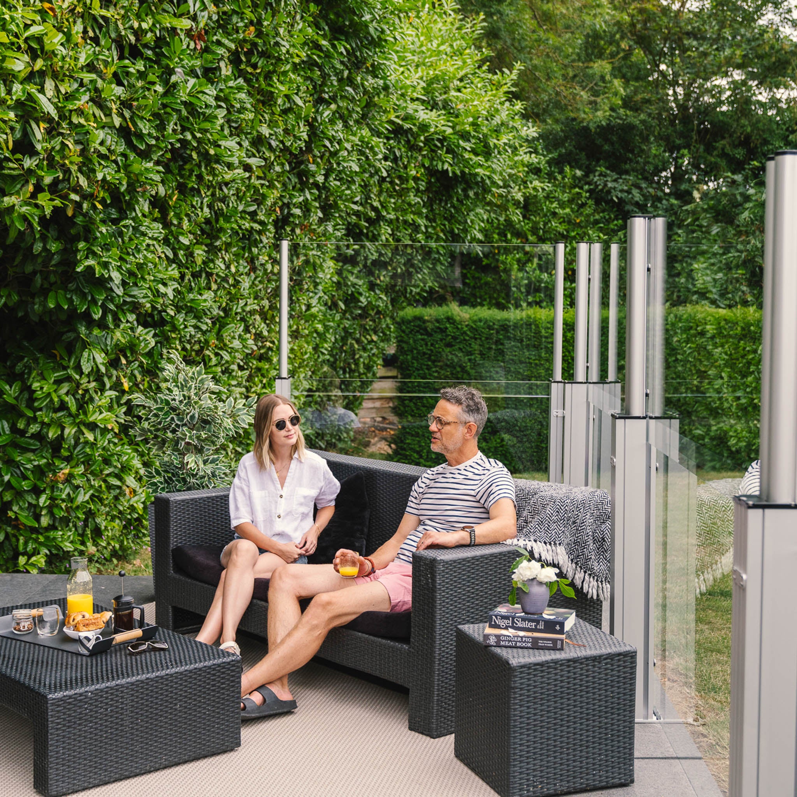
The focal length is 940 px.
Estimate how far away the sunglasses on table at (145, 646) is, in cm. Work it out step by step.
Opposite edges: (126, 649), (167, 644)
Real size ≈ 12.8 cm
Size in the image = √((167 - 126)² + (649 - 644)²) = 41 px
Distance = focal length × real size / size in the image = 940 × 12.8 / 41 = 293.5 cm
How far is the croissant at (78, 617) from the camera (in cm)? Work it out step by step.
Opposite edges: (65, 625), (91, 614)
Real size ≈ 9.2 cm
Size in the image = √((91 - 65)² + (625 - 614)²) = 28 px
Distance = focal length × real size / size in the image = 940 × 9.2 / 28 = 308.9 cm
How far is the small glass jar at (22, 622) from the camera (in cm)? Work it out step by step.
Opposite edges: (22, 609), (22, 632)
Real size ≈ 7.8 cm
Size in the image = 632 - 609 = 23 px
Distance = focal length × real size / size in the image = 940 × 7.8 / 23 = 318.8 cm
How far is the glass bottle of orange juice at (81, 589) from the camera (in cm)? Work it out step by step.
Opposite edges: (80, 556), (79, 611)
Real size ≈ 18.2 cm
Size in the image = √((80 - 79)² + (611 - 556)²) = 55 px
Distance = focal length × real size / size in the image = 940 × 18.2 / 55 = 311.1 cm
